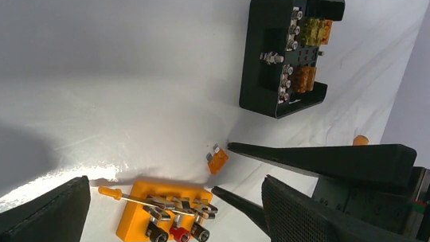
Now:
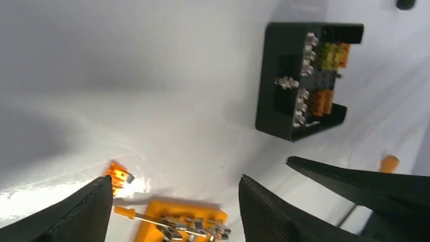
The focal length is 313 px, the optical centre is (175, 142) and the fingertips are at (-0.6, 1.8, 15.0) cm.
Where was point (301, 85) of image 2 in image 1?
[285, 61]
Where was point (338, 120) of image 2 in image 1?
[318, 98]
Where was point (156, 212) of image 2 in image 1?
[142, 193]
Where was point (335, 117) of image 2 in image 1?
[316, 94]
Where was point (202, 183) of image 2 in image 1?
[187, 162]
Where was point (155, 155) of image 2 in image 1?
[140, 134]
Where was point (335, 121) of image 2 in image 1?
[316, 99]
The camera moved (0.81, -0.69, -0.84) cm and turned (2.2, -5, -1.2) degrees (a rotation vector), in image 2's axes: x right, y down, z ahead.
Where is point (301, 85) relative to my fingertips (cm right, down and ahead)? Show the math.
Match in image 1: (285, 61)
Lens distortion: small
With the camera's turn undone = (285, 61) rotated by (-2.2, 5, 1.2) degrees = (317, 74)
Disparity in x = 317 - 301 = 16 px
Pixels from centre = 317 - 175 = 142 px
Depth = (focal length * move right - pixels from centre * move ahead) / disparity = (313 * 0.81 - 142 * (-0.84)) / 16 = (253.53 - (-119.28)) / 16 = 372.81 / 16 = 23.3 cm
Right of the camera = (x - centre x) * depth / focal length = (301 - 175) * 23.3 / 313 = 9.4 cm
Down from the camera = (y - centre y) * depth / focal length = (85 - 142) * 23.3 / 313 = -4.2 cm
Offset = (right, down, depth) - fingertips = (9.4, -4.2, 23.3) - (-0.6, 1.8, 15.0) = (10.0, -6.0, 8.3) cm
Between the fingers? no
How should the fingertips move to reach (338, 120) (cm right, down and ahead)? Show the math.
Match in image 1: (318, 98)
Lens distortion: small
With the camera's turn undone = (318, 98) rotated by (-2.2, 5, 1.2) degrees = (353, 112)
Disparity in x = 353 - 338 = 15 px
Pixels from centre = 353 - 175 = 178 px
Depth = (focal length * move right - pixels from centre * move ahead) / disparity = (313 * 0.81 - 178 * (-0.84)) / 15 = (253.53 - (-149.52)) / 15 = 403.05 / 15 = 26.9 cm
Right of the camera = (x - centre x) * depth / focal length = (338 - 175) * 26.9 / 313 = 14.0 cm
Down from the camera = (y - centre y) * depth / focal length = (120 - 142) * 26.9 / 313 = -1.9 cm
Offset = (right, down, depth) - fingertips = (14.0, -1.9, 26.9) - (-0.6, 1.8, 15.0) = (14.6, -3.7, 11.9) cm
Between the fingers? no
